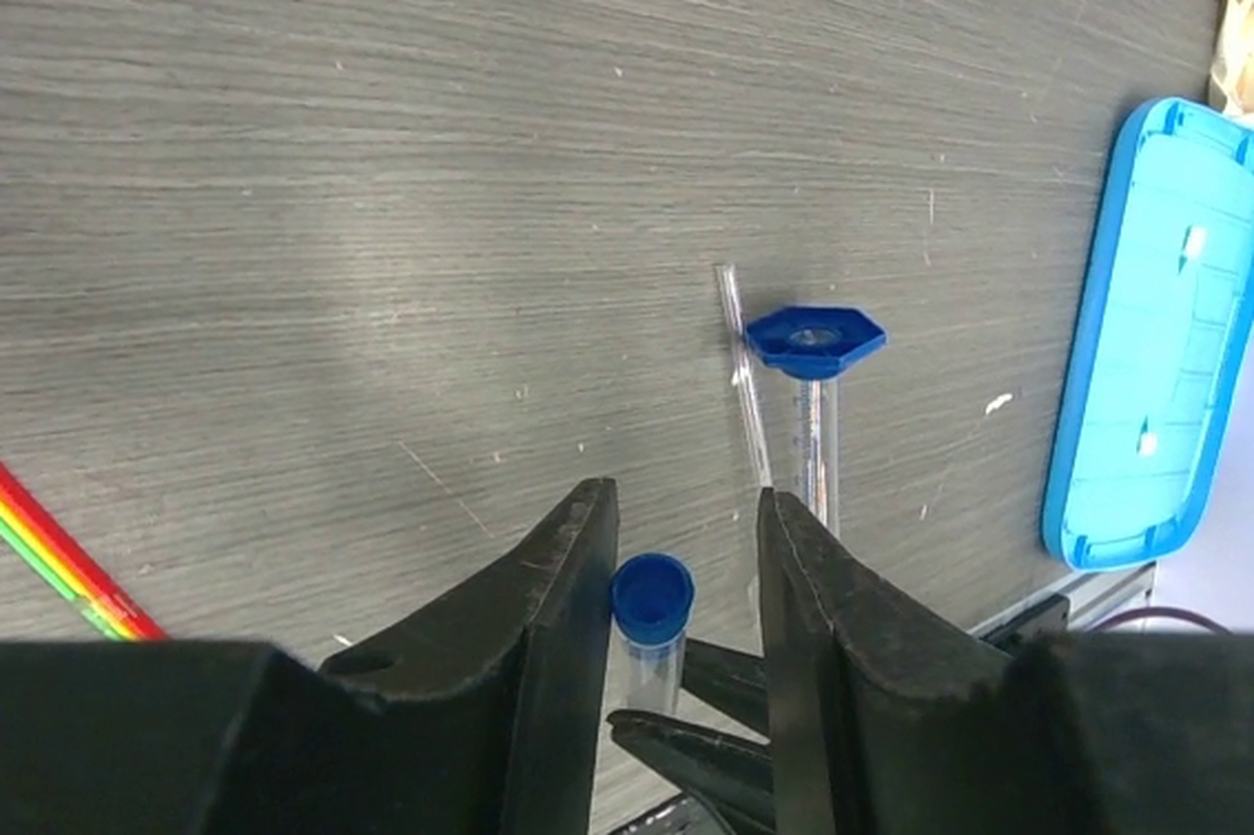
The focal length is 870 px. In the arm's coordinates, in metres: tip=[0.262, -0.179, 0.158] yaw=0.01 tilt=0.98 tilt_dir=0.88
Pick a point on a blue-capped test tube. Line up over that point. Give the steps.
Blue-capped test tube: at (654, 590)
Going straight down, the gripper lands at: (341, 385)
Error right in the image ~ -0.012 m, after correcting for the viewing angle (in raw pixels, the point is right of the landing spot)
Error up in the image ~ -0.011 m
Image right, in the arm's axes = (cos(yaw), sin(yaw)) = (cos(0.01), sin(0.01)) = (1.000, 0.010)
Image up, in the arm's axes = (-sin(yaw), cos(yaw)) = (-0.010, 1.000)
Move = error right * image right + error up * image up = -0.012 * (1.000, 0.010) + (-0.011) * (-0.010, 1.000) = (-0.012, -0.011) m
New position = tip + move = (0.262, -0.179) + (-0.012, -0.011) = (0.250, -0.190) m
Distance to move = sqrt((-0.012)**2 + (-0.011)**2) = 0.016 m
Lined up already (within 0.02 m)? 0.016 < 0.02, so yes
